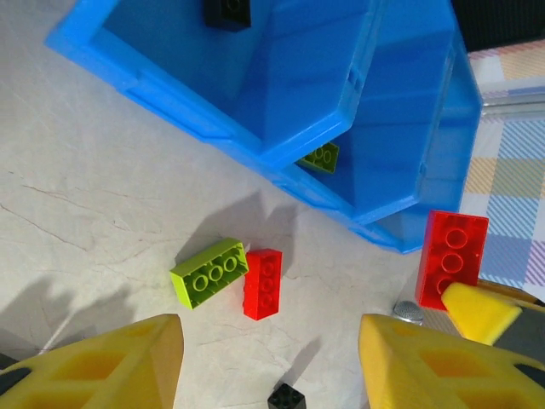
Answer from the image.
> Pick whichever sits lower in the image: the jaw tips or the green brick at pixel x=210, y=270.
the jaw tips
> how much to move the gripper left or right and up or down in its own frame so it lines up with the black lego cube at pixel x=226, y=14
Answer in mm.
left by 32, up by 92
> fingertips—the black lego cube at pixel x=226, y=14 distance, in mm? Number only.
246
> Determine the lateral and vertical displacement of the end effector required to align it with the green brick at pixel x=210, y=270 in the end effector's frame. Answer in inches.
left by 1.9, down by 3.8
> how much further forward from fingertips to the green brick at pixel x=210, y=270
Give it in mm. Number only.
157
